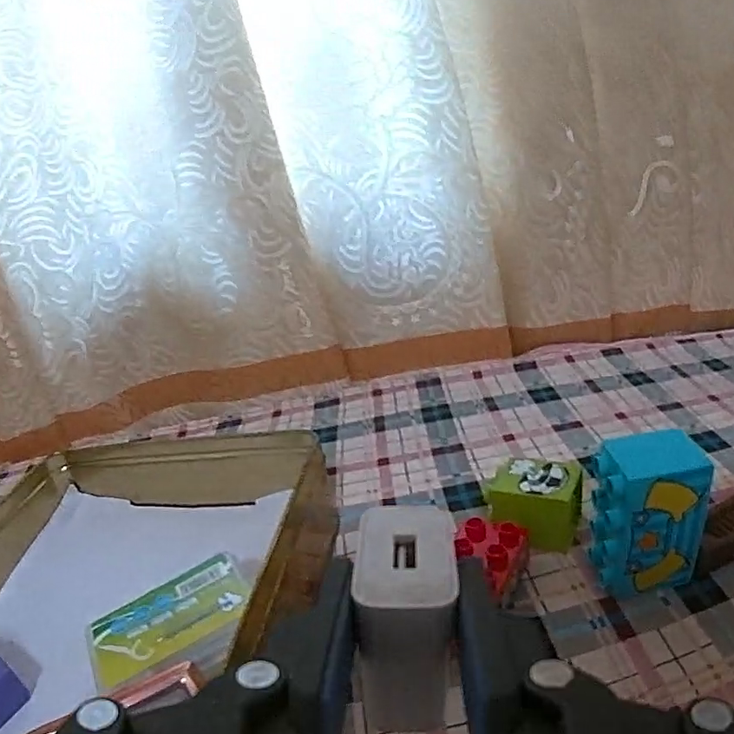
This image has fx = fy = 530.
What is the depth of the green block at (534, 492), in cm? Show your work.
Actual size ≈ 4.3 cm
Edge pixels: (534, 459), (534, 547)
Apparent size = 547 - 459 = 88 px
Distance from the camera = focal length × actual size / apparent size = 530 × 4.3 / 88 = 25.9 cm
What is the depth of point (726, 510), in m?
0.220
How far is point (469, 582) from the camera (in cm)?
10.9
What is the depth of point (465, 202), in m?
0.391
